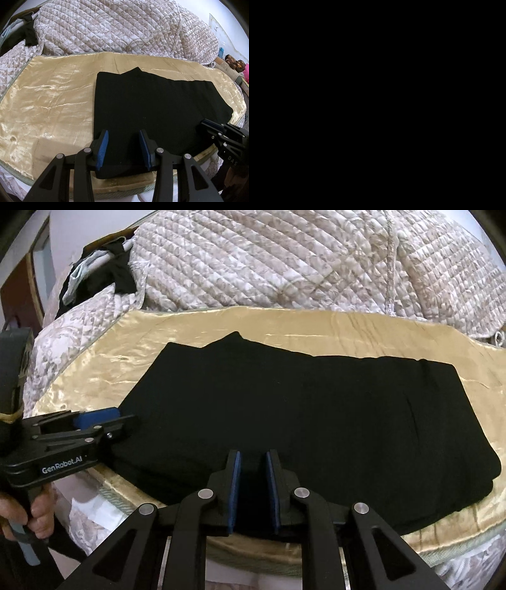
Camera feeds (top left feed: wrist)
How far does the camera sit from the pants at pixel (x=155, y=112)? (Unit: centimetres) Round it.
15cm
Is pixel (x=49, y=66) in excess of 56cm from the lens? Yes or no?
no
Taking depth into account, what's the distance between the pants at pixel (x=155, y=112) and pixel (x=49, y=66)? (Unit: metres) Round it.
0.39m
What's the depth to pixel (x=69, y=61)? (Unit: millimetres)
303mm
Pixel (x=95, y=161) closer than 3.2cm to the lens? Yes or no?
no
